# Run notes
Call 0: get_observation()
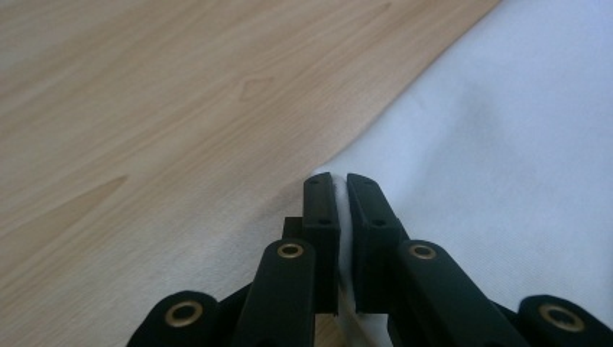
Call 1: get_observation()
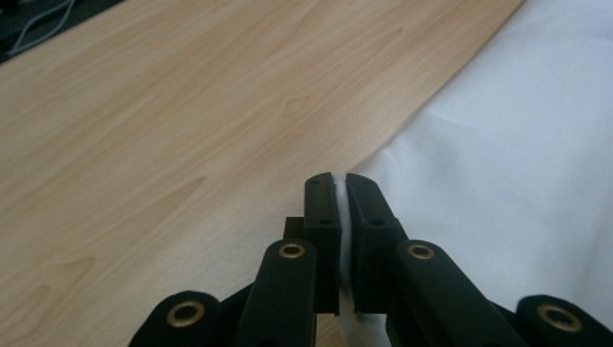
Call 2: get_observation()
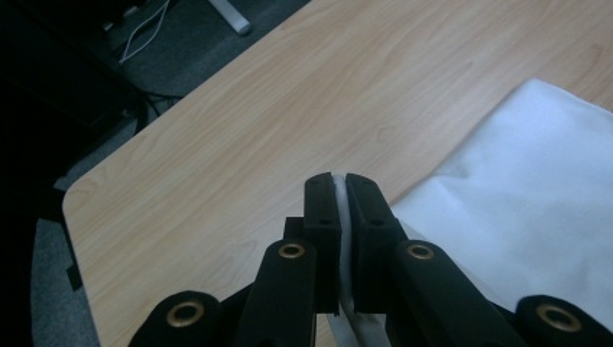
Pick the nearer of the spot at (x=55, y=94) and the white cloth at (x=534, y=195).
The white cloth at (x=534, y=195) is nearer the lens.
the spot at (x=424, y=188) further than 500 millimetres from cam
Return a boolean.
false
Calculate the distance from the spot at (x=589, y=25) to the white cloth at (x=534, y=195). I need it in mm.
Just about 187 millimetres.
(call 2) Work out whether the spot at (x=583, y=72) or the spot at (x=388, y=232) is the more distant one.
The spot at (x=583, y=72).
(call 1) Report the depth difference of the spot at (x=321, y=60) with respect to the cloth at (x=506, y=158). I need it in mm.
52 millimetres more distance.
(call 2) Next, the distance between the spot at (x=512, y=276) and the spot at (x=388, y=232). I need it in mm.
Best guess: 166 millimetres.
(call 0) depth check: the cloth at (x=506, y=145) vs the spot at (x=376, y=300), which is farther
Looks like the cloth at (x=506, y=145).
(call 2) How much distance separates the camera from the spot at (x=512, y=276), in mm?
Close to 190 millimetres.
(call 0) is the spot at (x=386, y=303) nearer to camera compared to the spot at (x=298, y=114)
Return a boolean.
true
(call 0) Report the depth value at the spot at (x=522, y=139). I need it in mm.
I'd say 133 millimetres.
